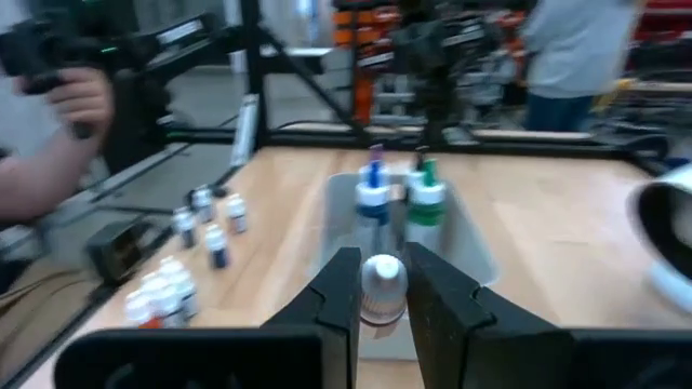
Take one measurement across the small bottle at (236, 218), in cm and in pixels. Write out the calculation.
Physical size ≈ 4.9 cm
Endpoints: (235, 195), (238, 233)
Apparent size = √((238 - 235)² + (233 - 195)²) = 38 px
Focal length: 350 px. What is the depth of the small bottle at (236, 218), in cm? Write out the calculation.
Distance = focal length × physical size / apparent size = 350 × 4.9 / 38 = 45.1 cm
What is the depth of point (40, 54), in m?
0.485
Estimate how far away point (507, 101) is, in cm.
212.1
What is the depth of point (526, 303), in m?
0.331
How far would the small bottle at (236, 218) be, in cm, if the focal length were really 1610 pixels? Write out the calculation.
Distance = focal length × physical size / apparent size = 1610 × 4.9 / 38 = 207.6 cm
